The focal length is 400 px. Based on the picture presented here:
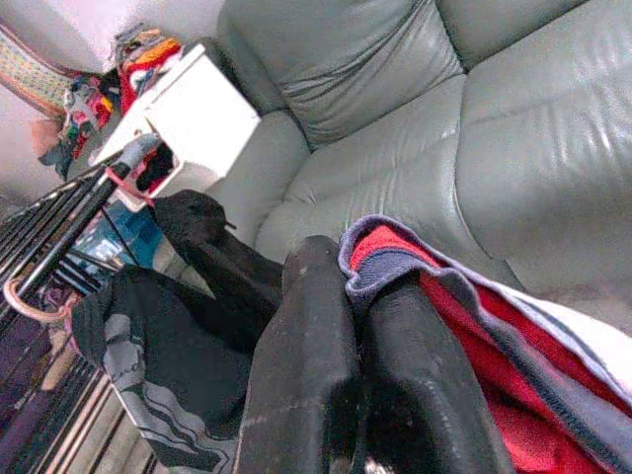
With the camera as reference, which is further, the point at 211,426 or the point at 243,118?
the point at 243,118

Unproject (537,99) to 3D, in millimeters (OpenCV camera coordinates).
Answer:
(371, -233, 678)

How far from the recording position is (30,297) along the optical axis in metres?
0.403

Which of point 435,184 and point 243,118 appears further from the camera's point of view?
point 243,118

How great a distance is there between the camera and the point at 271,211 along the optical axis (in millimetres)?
1011

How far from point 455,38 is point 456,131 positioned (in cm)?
31.3

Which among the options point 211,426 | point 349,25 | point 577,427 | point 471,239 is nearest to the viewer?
point 577,427

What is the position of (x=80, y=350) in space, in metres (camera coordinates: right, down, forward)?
(-0.257, 0.123, 0.424)

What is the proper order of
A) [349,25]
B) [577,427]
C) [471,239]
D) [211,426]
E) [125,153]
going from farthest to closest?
[349,25], [471,239], [125,153], [211,426], [577,427]

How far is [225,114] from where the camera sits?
113.1 cm

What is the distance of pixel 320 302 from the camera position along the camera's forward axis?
0.216ft

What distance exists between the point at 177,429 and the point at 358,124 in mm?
860

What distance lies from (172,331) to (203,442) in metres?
0.148

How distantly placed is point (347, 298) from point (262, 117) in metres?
1.251

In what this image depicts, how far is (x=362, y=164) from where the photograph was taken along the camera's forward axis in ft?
2.999

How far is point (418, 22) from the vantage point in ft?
3.140

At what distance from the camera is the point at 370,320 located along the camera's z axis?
0.067 m

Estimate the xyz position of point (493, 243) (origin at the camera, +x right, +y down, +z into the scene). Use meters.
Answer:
(0.284, 0.013, 0.652)

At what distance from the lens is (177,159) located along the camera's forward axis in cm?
99.5

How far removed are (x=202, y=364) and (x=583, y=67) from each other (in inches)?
28.93

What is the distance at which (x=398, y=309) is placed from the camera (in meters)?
0.065

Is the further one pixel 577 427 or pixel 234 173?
pixel 234 173

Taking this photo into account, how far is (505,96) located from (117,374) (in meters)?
0.764
